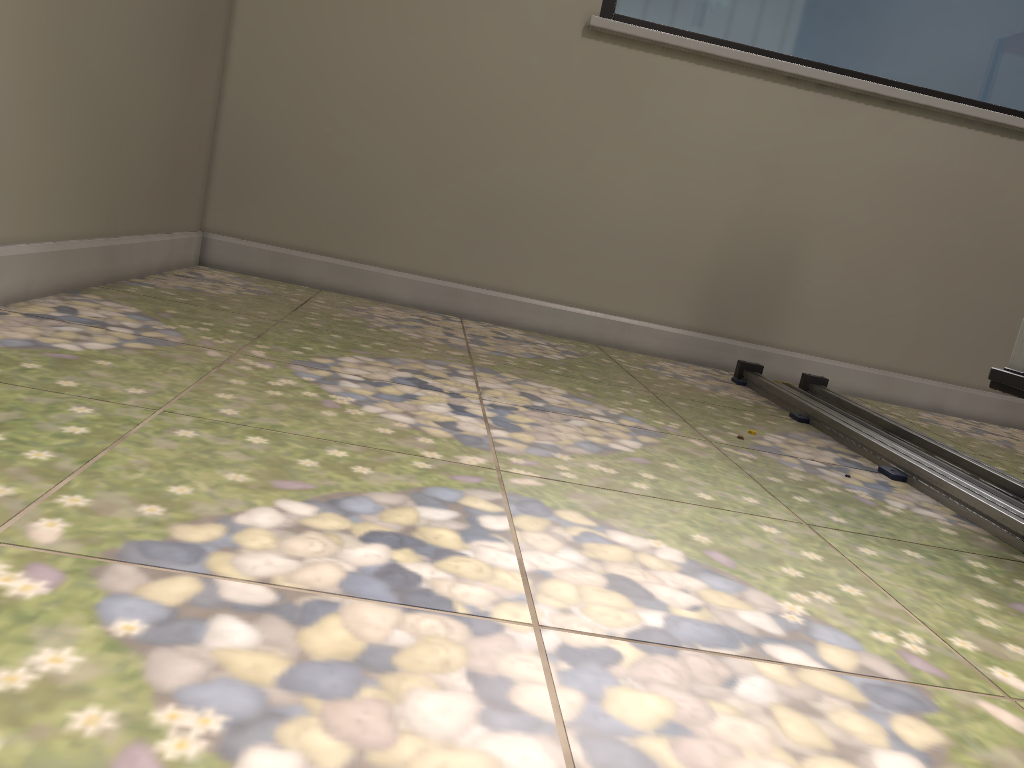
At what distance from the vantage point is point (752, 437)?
171.2 centimetres

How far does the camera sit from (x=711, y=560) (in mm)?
947

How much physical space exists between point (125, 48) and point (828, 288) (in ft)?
6.733

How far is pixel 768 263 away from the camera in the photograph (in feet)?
8.820

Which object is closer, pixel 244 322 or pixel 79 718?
pixel 79 718

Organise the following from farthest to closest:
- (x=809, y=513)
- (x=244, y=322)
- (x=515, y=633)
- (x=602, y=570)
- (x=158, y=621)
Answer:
(x=244, y=322) > (x=809, y=513) > (x=602, y=570) > (x=515, y=633) > (x=158, y=621)

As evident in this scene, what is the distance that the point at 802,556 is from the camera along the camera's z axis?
1028mm

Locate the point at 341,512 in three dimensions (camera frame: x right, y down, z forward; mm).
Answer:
(-169, 127, 857)

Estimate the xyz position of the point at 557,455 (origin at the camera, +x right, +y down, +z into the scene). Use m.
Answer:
(0.066, 0.103, 1.254)

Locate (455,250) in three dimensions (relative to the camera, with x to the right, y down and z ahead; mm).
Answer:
(-171, -403, 2621)

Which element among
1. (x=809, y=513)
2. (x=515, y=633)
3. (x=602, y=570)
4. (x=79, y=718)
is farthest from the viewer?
(x=809, y=513)

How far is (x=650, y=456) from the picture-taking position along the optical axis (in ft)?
4.494

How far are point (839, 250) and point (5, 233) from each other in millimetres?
2247

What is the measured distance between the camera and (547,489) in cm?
107.9

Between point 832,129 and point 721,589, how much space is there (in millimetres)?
2145

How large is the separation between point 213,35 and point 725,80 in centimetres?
145.9

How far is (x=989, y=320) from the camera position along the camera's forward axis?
2.769 meters

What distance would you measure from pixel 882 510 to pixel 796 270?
1.499 meters

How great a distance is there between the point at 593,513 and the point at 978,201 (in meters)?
2.265

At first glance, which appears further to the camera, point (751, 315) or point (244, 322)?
point (751, 315)

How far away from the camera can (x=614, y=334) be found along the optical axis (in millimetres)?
2687

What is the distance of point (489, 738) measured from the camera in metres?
0.537

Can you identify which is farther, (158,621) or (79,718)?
(158,621)
